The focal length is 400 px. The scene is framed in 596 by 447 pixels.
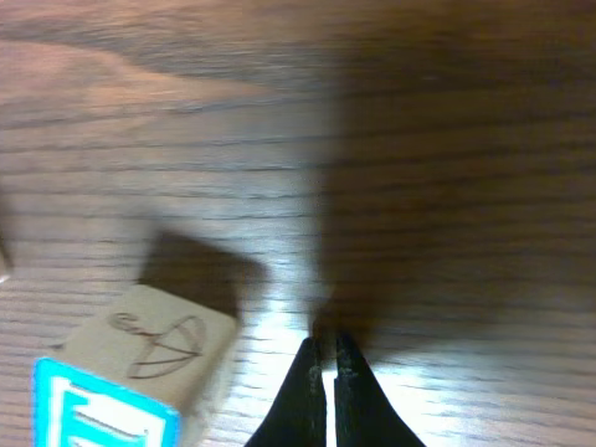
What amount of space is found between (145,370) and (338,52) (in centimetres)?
7.3

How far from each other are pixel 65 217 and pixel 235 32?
2.51 inches

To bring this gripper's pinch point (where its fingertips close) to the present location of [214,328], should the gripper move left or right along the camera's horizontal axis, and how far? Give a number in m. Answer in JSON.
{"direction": "left", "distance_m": 0.024}

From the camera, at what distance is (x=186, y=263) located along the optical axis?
0.327ft

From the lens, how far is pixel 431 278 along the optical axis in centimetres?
8.6

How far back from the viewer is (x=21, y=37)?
0.091 m

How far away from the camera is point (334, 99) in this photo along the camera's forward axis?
0.079 metres

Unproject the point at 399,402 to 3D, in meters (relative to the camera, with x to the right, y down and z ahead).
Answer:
(0.025, 0.044, 0.098)

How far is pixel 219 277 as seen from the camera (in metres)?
0.099

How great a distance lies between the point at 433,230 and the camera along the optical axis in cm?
8.2

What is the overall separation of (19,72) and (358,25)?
0.078 meters

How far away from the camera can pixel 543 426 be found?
0.296ft

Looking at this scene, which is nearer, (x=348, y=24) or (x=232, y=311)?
(x=348, y=24)

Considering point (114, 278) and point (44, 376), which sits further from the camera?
point (114, 278)

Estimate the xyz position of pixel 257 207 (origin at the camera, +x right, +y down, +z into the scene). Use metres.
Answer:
(-0.009, -0.003, 0.090)

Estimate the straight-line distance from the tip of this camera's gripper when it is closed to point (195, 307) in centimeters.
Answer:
3.3

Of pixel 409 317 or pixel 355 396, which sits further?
pixel 409 317

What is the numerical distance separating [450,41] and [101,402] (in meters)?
0.096

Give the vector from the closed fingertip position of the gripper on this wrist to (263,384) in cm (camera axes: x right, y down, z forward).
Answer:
(-1.3, 0.8, 1.1)

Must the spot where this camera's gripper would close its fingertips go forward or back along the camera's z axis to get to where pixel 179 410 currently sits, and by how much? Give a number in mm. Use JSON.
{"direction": "back", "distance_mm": 17}

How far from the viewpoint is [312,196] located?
0.086 m

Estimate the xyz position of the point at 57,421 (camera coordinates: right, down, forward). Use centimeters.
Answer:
(-5.0, 4.2, 8.7)

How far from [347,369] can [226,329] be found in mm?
34

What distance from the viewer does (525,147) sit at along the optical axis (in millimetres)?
73
